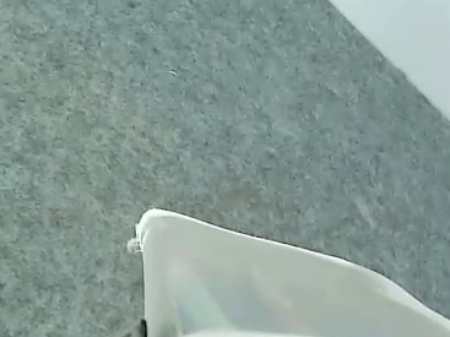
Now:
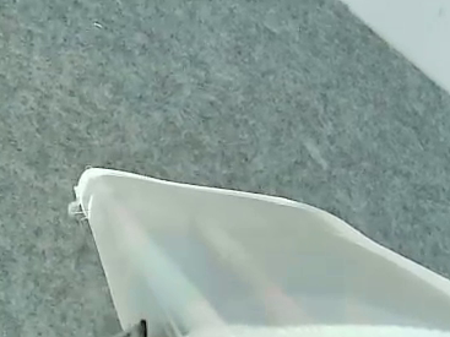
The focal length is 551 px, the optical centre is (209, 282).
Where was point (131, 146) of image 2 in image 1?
[193, 189]
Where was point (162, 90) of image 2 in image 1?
[226, 138]
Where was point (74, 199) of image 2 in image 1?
[134, 235]
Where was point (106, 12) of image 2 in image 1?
[181, 62]
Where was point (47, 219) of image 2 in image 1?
[108, 251]
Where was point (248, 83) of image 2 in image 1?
[306, 139]
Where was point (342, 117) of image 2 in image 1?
[392, 179]
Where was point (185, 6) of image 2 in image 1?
[255, 62]
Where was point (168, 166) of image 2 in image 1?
[225, 211]
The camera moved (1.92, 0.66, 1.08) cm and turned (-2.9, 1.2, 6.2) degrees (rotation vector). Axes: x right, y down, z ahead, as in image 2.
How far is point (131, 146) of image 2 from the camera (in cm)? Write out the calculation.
Match in image 1: (193, 189)
Lens distortion: small
Without the rotation = (193, 189) rotated by (2.9, -1.2, -6.2) degrees = (170, 163)
Shift in x = 170 - 131 = 39 px
Pixels from centre = 170 - 209 = -39 px
Depth = (focal length * move right - pixels from centre * move ahead) / shift = (551 * 1.92 - (-39) * 1.08) / 39 = (1057.92 - (-42.12)) / 39 = 1100.04 / 39 = 28.2 cm
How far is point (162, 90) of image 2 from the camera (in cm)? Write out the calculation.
Match in image 1: (226, 138)
Lens distortion: small
Without the rotation = (226, 138) rotated by (2.9, -1.2, -6.2) degrees = (197, 107)
Shift in x = 197 - 162 = 35 px
Pixels from centre = 197 - 209 = -12 px
Depth = (focal length * move right - pixels from centre * move ahead) / shift = (551 * 1.92 - (-12) * 1.08) / 35 = (1057.92 - (-12.96)) / 35 = 1070.88 / 35 = 30.6 cm
